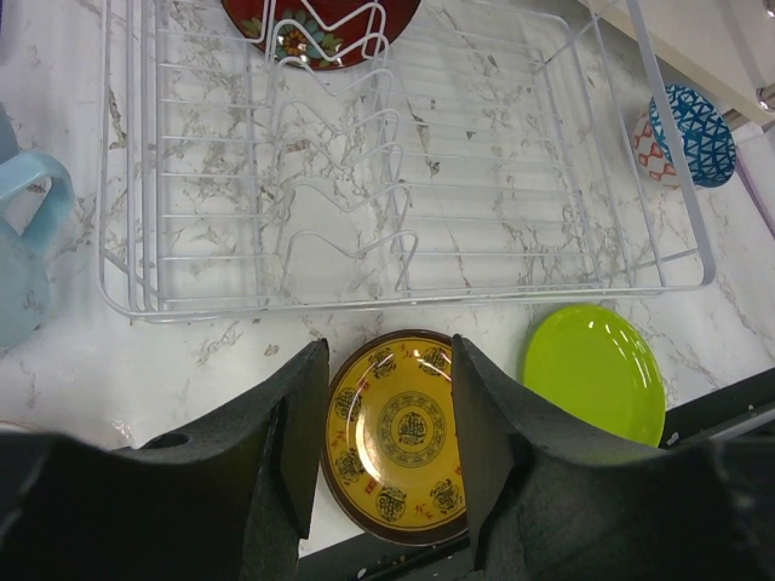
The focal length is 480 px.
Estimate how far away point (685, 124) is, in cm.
51.9
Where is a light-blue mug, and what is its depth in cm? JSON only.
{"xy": [22, 272], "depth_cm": 23.3}
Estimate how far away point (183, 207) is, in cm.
34.4
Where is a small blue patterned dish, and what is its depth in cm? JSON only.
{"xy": [709, 144], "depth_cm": 51.3}
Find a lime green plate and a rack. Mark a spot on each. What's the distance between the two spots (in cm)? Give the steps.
Lime green plate: pixel (590, 363), depth ~ 42.5 cm
Rack: pixel (455, 168), depth ~ 43.6 cm
Difference in the image plane ~ 21.4 cm
Depth difference = 43.6 - 42.5 = 1.1 cm
Distance = sqrt(difference in the image plane**2 + depth difference**2) = sqrt(21.4**2 + 1.1**2) = 21.4 cm
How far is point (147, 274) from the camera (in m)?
0.324
